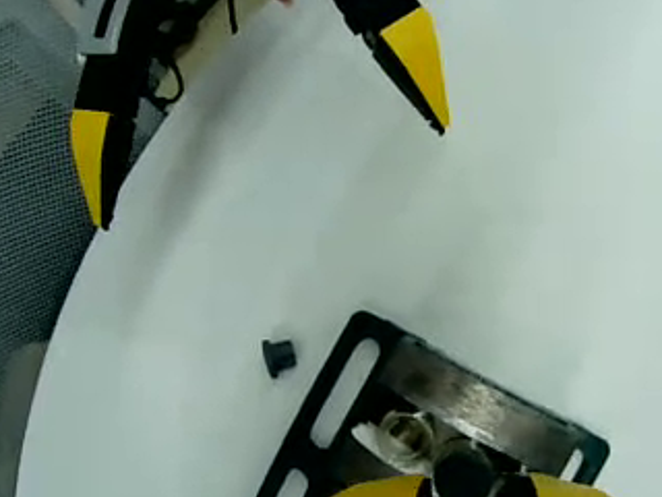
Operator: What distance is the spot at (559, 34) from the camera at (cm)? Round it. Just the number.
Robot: 22
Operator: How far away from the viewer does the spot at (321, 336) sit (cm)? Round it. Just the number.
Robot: 21
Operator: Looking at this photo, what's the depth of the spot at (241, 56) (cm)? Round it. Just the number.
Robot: 27
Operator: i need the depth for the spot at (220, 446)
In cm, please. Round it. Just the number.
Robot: 21
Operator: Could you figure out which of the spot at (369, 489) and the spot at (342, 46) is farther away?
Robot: spot at (342, 46)
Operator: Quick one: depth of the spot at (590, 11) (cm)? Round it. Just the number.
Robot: 22
